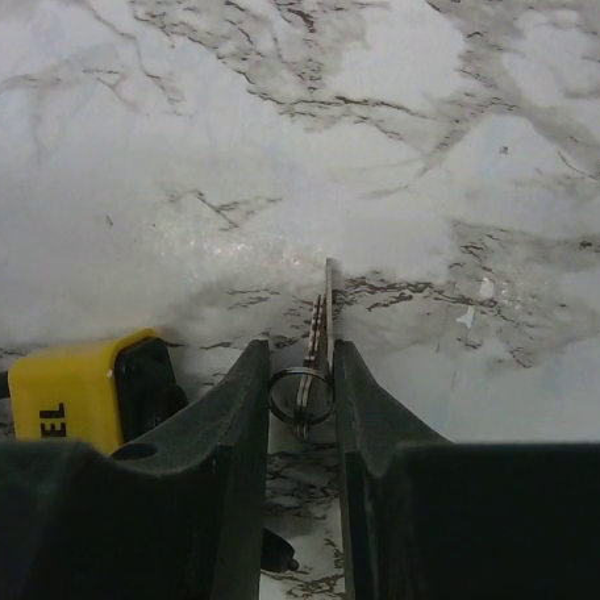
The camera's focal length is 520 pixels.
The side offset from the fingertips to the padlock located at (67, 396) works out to 5.9 cm to the left.
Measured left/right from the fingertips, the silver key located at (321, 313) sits 0.5 cm to the right.
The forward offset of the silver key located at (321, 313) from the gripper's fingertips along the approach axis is 1.2 cm.
